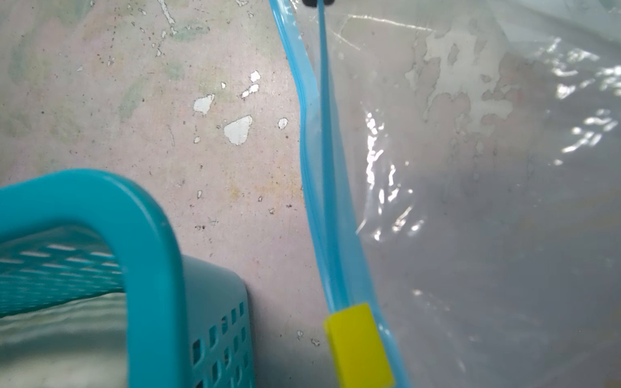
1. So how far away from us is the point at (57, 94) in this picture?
230mm
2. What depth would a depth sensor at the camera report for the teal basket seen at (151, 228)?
77mm
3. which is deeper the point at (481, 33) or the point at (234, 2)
the point at (234, 2)
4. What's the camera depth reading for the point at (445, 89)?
154mm
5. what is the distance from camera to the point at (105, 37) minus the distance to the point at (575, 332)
95mm
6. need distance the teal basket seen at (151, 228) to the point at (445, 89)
160mm
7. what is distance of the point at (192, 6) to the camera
207mm
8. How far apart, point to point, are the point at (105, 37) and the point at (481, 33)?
294mm
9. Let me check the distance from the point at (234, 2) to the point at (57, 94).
169mm
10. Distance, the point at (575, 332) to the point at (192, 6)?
306mm
